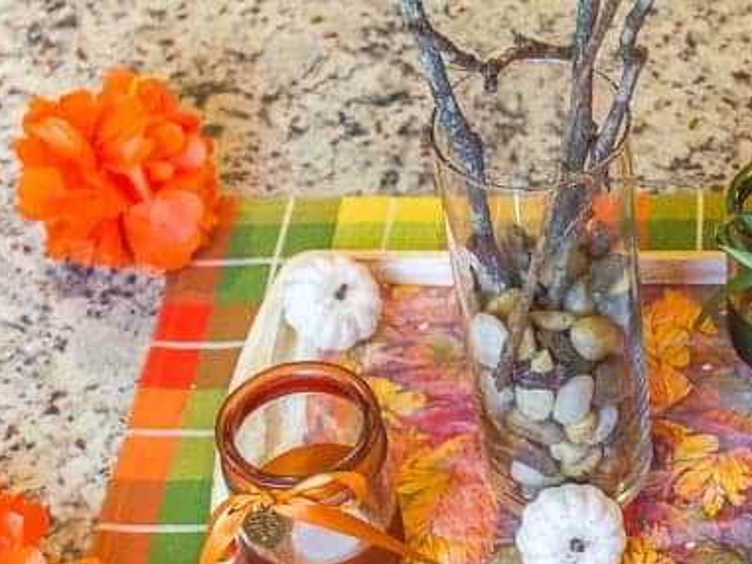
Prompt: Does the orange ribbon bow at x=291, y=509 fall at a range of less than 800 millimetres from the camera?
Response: no

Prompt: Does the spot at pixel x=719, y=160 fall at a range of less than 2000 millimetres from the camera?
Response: yes

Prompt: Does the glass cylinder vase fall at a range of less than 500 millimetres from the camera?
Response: no

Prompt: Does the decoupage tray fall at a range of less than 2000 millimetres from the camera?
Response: yes

